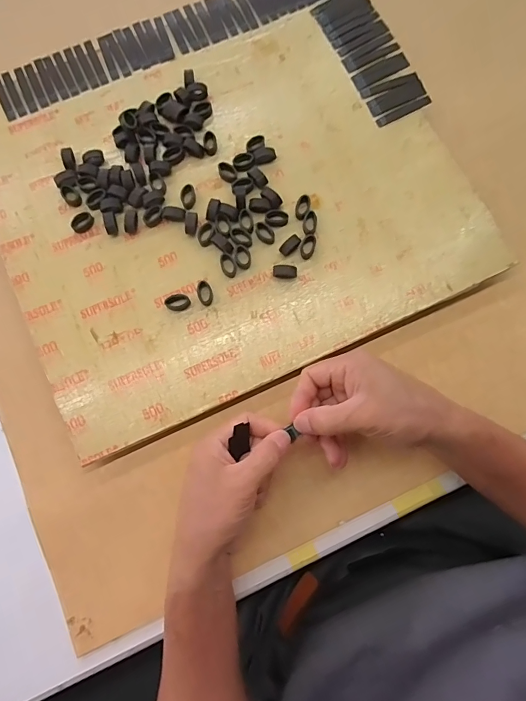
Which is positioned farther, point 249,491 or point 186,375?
point 186,375

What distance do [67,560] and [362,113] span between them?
508 millimetres

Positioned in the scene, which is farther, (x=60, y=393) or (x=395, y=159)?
(x=395, y=159)

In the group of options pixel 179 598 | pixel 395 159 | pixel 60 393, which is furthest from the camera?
pixel 395 159

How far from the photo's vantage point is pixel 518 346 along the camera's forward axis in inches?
15.46

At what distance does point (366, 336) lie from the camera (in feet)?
1.267

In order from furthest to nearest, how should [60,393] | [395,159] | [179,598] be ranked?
[395,159] > [60,393] > [179,598]

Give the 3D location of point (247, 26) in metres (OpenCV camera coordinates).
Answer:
(-0.017, -0.353, 0.456)

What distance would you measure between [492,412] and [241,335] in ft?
0.785

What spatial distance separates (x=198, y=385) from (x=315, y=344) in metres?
0.112

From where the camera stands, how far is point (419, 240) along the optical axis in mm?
402

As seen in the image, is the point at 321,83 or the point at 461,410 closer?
the point at 461,410

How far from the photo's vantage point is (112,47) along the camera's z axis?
0.452m

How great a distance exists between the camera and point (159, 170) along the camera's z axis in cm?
40.7

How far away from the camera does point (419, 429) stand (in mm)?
305

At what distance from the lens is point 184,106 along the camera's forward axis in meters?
0.421

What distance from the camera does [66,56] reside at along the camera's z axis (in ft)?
1.469

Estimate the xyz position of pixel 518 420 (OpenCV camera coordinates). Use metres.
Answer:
(0.229, 0.063, 0.376)

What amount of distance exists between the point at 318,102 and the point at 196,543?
432mm

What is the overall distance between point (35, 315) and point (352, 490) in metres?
0.329

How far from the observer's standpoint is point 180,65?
1.455 ft

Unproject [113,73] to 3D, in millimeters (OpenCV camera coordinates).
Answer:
(-158, -293, 443)

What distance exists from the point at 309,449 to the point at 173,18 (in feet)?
1.581
